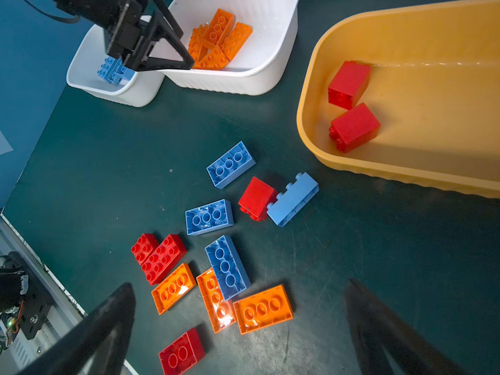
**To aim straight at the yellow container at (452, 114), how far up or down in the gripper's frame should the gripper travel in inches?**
up: 1.8 inches

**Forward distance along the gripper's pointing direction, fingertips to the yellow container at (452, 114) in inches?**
6.9 inches

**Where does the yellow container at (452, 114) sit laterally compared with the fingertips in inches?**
right: 9.5 inches

